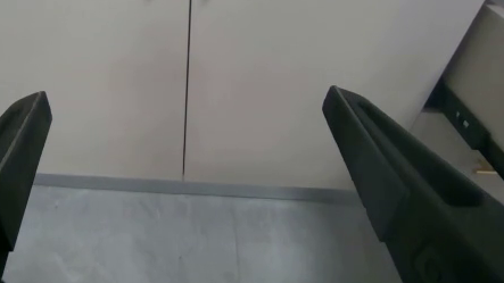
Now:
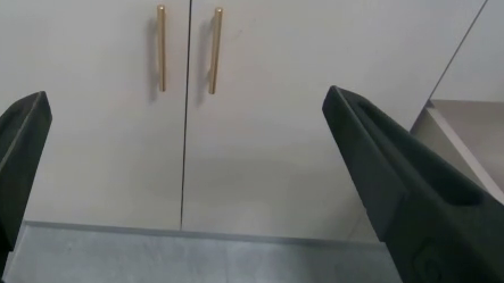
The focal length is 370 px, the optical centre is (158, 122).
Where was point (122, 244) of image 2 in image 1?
[115, 202]
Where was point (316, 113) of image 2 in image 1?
[349, 9]
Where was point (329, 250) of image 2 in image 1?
[351, 207]
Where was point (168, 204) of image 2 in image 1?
[169, 144]
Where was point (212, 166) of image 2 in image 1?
[220, 90]
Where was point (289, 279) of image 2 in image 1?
[307, 237]
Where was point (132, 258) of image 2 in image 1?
[127, 216]
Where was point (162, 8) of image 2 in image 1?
out of view
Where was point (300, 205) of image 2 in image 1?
[323, 143]
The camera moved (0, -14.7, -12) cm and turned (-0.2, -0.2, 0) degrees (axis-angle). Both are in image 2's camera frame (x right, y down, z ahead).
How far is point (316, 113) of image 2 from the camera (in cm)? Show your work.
In image 1: (349, 9)
Lens distortion: small
Corrected for the turn = (349, 9) rotated by (0.2, 0.2, 0) degrees = (351, 7)
Disparity in y = 7 - 113 = -106 px
Pixels from centre = 7 - 122 = -115 px
Depth = (focal length × move down - pixels from centre × move ahead) / disparity = (370 × (-14.7) - (-115) × (-12)) / (-106) = (-5439 - 1380) / (-106) = -6819 / (-106) = 64.3 cm
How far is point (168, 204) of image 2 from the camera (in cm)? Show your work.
In image 1: (169, 144)
Lens distortion: small
Corrected for the turn = (169, 144) rotated by (0.2, 0.2, 0) degrees = (170, 143)
Disparity in y = 143 - 204 = -61 px
Pixels from centre = 143 - 122 = 21 px
Depth = (focal length × move down - pixels from centre × move ahead) / disparity = (370 × (-14.7) - 21 × (-12)) / (-61) = (-5439 - (-252)) / (-61) = -5187 / (-61) = 85.0 cm
